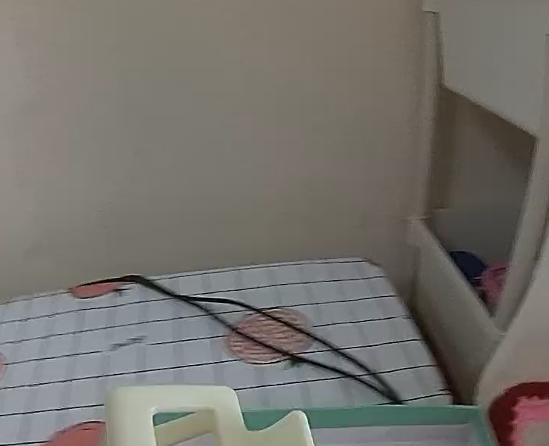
which one is more distant point column 14, row 251 or point column 313, row 298
Point column 14, row 251.

What's the camera depth reading for point column 227, row 122?
About 46.1 cm.

How far away from the viewer does point column 166, row 48 sit?
About 41.8 cm.

Work out which of point column 296, row 200 and point column 274, row 327 is closer to the camera.
Point column 274, row 327.

How distant is point column 539, row 291 from point column 14, row 251?
About 50.5 cm.

Estimate depth: point column 539, row 291.
About 22.2 cm.

Measure how far point column 313, row 298 and point column 166, row 48 are from each other.
About 26.9 cm.

